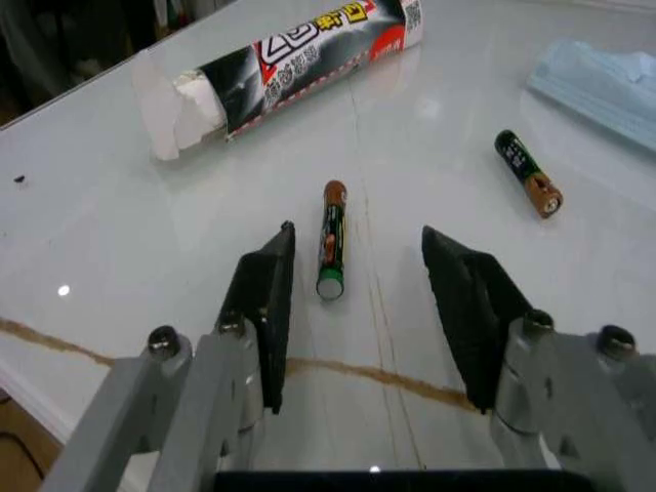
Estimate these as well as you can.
Measured from the camera, the farther of the spot at pixel x=378, y=345 and the spot at pixel x=28, y=78 is the spot at pixel x=28, y=78.
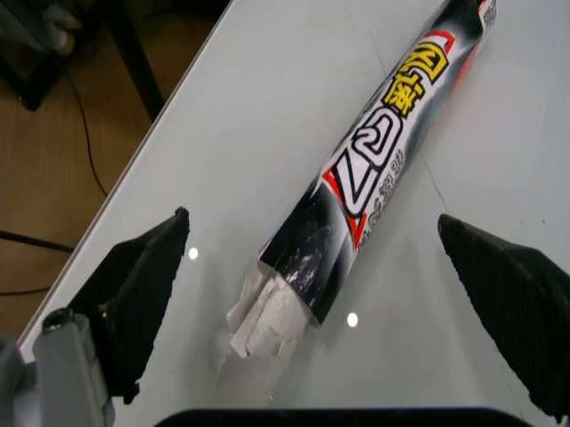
Measured from the camera, the farther of the black stick wrapper at x=374, y=169 and the spot at pixel x=427, y=35 is the spot at pixel x=427, y=35.
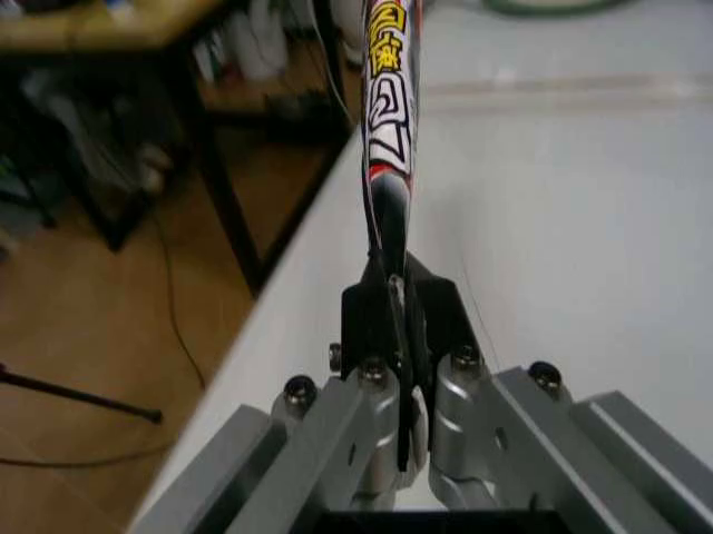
Measured from the camera, the farther of the thin snack wrapper at x=388, y=100 and the spot at pixel x=154, y=339 is the spot at pixel x=154, y=339.
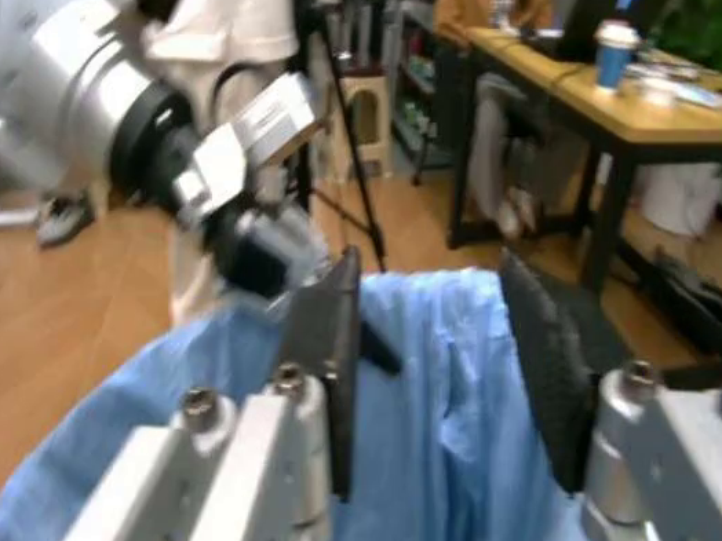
Measured from the camera, the farther of the liner at x=429, y=499 and the spot at pixel x=653, y=90 is the spot at pixel x=653, y=90.
